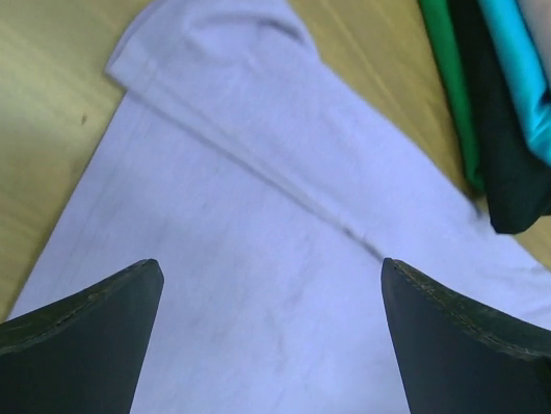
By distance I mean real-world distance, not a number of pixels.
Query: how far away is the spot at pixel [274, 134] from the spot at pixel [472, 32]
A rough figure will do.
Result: 18 centimeters
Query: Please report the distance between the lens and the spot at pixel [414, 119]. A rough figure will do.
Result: 34 centimeters
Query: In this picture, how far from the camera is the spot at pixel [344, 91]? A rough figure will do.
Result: 30 centimeters
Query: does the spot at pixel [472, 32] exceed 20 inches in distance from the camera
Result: no
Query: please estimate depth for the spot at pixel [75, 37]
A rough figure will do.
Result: 21 centimeters
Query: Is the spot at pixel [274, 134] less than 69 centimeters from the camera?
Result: yes
